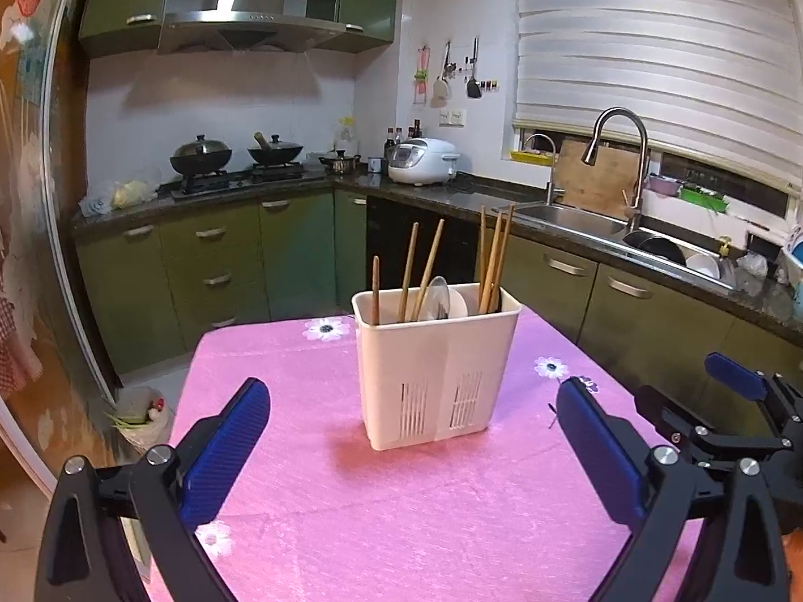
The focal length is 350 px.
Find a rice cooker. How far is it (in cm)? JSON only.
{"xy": [417, 160], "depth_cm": 144.1}
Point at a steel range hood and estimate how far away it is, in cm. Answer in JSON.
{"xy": [247, 17], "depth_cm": 109.9}
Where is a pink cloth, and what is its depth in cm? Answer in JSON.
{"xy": [342, 543], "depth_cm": 23.1}
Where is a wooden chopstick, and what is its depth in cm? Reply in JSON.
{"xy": [402, 310], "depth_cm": 32.2}
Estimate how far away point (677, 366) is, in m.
0.689
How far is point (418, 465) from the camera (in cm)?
31.9
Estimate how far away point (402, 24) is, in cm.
167.0
